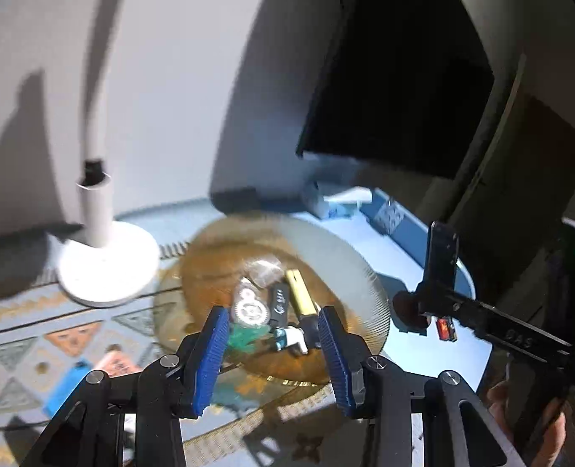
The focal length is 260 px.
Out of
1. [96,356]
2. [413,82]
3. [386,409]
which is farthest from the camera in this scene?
[413,82]

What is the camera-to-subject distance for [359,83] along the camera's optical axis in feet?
1.17

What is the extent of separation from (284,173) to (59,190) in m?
0.44

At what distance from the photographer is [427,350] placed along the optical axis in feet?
1.19

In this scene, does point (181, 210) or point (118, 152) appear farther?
point (181, 210)

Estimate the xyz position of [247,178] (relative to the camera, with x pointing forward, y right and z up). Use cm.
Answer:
(49.8, -7.8, 10.9)

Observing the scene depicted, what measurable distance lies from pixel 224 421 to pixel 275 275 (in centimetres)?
21.0

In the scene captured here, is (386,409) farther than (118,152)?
No

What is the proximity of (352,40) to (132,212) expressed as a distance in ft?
1.47

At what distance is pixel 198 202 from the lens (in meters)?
0.46

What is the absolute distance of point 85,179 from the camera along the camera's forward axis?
243mm

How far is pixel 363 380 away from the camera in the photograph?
0.245 feet

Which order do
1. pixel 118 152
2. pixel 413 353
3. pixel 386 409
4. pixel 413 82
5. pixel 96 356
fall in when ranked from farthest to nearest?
1. pixel 413 82
2. pixel 413 353
3. pixel 118 152
4. pixel 96 356
5. pixel 386 409

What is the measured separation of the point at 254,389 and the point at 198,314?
10.4 centimetres

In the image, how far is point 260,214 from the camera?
0.39 metres

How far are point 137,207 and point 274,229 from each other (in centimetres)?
23.7

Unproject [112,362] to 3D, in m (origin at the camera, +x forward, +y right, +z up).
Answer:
(0.191, -0.174, -0.127)

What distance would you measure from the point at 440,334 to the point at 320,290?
258 mm

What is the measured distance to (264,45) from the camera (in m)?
0.34

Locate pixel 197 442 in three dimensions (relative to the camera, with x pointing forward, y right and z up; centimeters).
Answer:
(17.6, -8.3, -19.9)

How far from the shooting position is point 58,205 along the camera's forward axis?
28.3cm

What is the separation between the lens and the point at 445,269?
1.264ft

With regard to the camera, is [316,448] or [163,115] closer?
[316,448]
